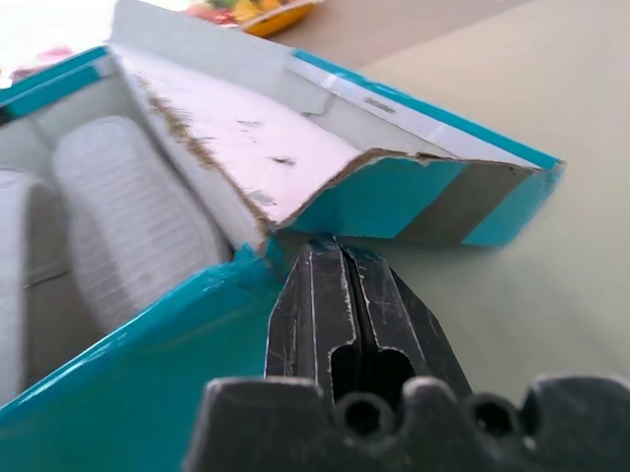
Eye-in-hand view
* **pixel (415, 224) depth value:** 0.102 m
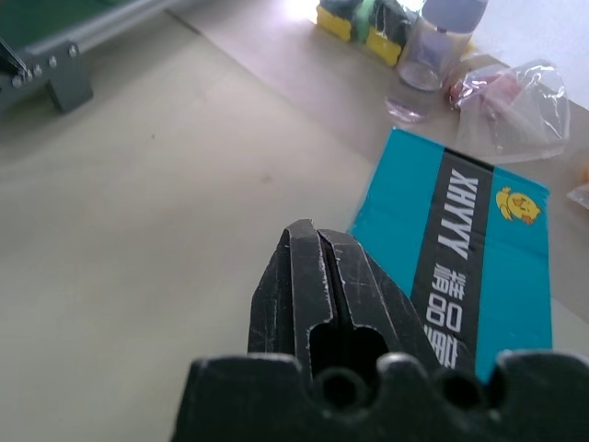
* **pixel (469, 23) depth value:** 0.283 m
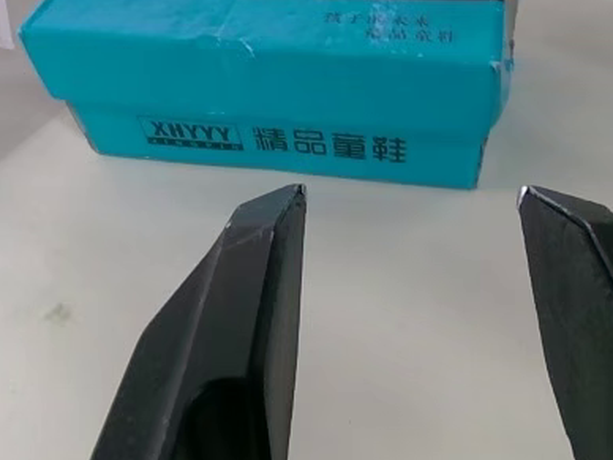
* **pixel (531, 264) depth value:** 0.101 m
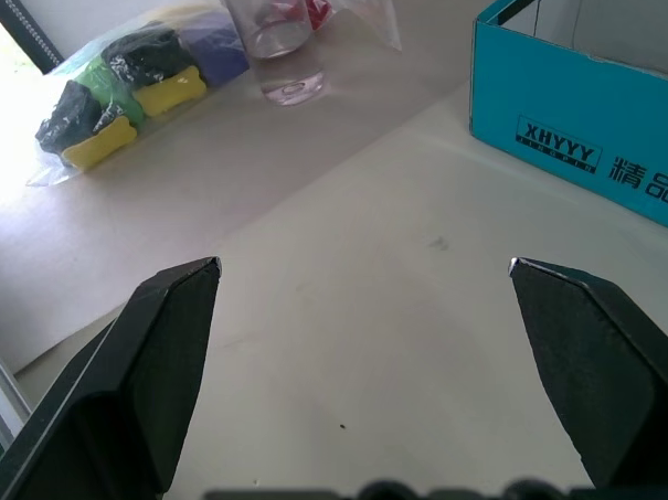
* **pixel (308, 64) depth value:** 0.398 m
